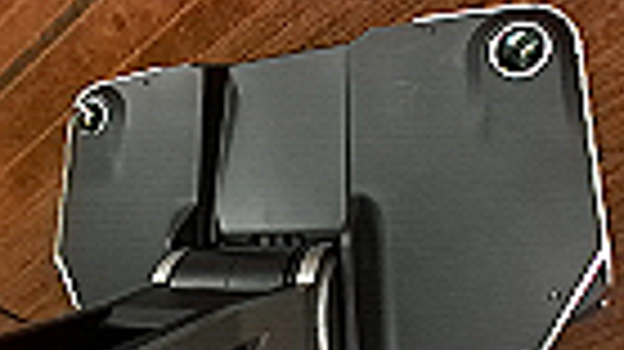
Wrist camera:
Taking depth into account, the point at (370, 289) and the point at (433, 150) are 5.9 inches apart.
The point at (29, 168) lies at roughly 38.1 inches from the camera.
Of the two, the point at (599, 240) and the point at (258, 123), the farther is the point at (258, 123).
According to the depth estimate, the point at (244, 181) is 19.7 inches from the camera.
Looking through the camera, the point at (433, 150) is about 15.7 inches away.
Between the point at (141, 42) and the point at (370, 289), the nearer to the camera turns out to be the point at (370, 289).
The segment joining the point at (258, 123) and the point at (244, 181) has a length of 2.9 inches.
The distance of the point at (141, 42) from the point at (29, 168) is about 16.1 inches.
